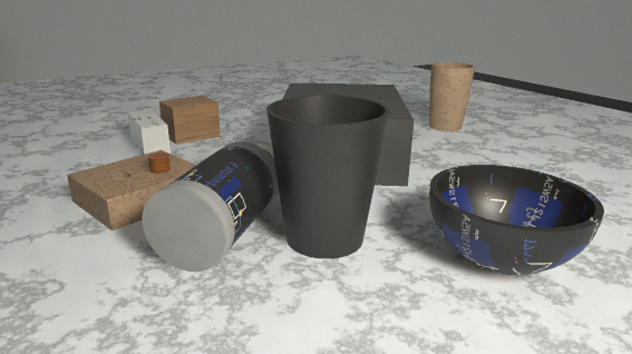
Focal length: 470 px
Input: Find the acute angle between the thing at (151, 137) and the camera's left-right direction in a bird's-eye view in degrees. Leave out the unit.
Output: 59
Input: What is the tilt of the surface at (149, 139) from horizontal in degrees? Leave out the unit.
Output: 90
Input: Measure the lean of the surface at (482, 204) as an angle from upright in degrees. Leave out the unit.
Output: 33
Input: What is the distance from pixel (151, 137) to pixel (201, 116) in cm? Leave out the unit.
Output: 8
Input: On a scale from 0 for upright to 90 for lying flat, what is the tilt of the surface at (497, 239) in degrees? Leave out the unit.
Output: 8
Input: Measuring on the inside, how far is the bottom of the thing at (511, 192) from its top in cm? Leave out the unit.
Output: 5
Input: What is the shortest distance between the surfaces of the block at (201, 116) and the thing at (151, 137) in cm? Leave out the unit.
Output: 1
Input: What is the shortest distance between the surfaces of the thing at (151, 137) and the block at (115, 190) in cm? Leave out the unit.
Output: 6
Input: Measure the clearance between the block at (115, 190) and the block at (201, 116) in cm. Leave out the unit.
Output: 10
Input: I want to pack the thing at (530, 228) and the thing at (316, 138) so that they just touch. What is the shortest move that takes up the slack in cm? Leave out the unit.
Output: 4
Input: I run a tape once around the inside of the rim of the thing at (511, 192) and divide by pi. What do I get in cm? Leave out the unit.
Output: 10
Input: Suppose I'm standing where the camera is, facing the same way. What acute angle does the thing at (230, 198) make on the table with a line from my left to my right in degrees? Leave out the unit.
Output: 74
